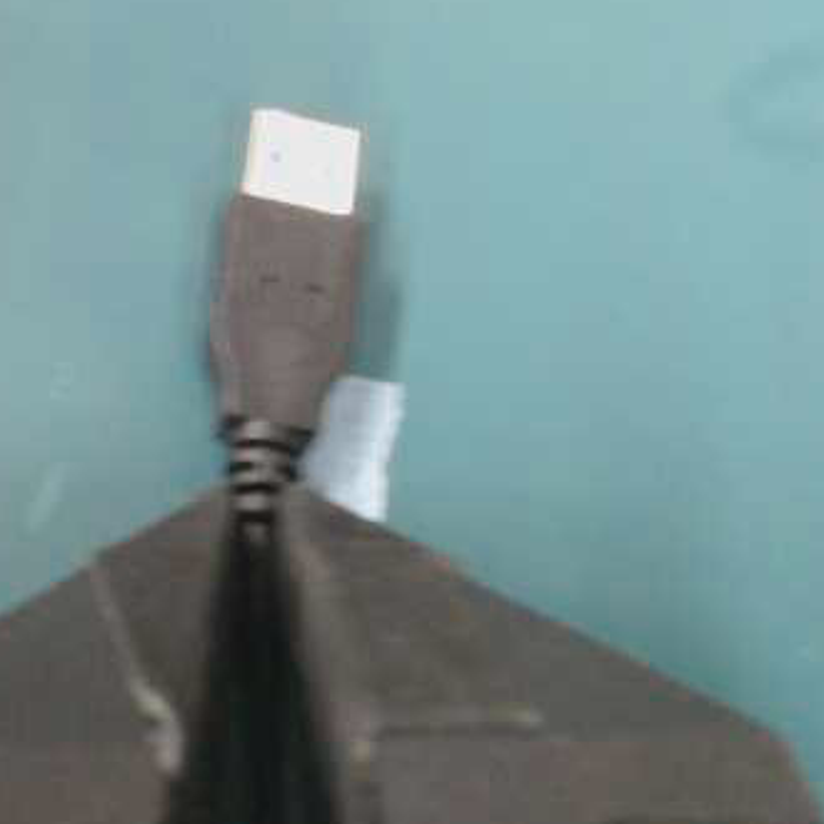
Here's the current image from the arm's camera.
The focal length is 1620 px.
> From this photo, how wide is the plug? In m, please. Answer in a sentence.
I'd say 0.014 m.
> Find the distance between the plug and the camera. In m, please. Answer in a sentence.
That's 0.165 m.
